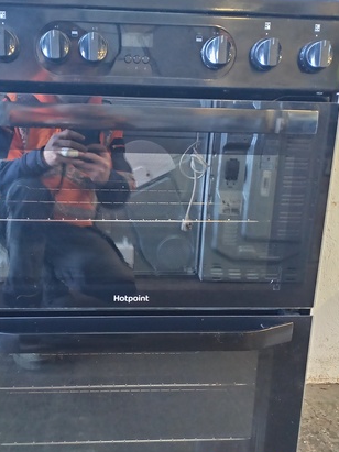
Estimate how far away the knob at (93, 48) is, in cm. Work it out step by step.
Endpoints: (92, 31), (92, 62)
Actual span: about 4.3 cm
Span in pixels = 62 - 31 = 31 px
Focal length: about 510 px
Depth = focal length * actual span / span in pixels = 510 * 4.3 / 31 = 70.7 cm
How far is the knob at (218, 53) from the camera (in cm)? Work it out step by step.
Endpoints: (216, 34), (216, 69)
Actual span: about 4.8 cm
Span in pixels = 69 - 34 = 35 px
Depth = focal length * actual span / span in pixels = 510 * 4.8 / 35 = 69.9 cm
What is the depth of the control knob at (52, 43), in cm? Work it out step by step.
Endpoints: (54, 28), (54, 62)
Actual span: about 4.5 cm
Span in pixels = 62 - 28 = 34 px
Depth = focal length * actual span / span in pixels = 510 * 4.5 / 34 = 67.5 cm
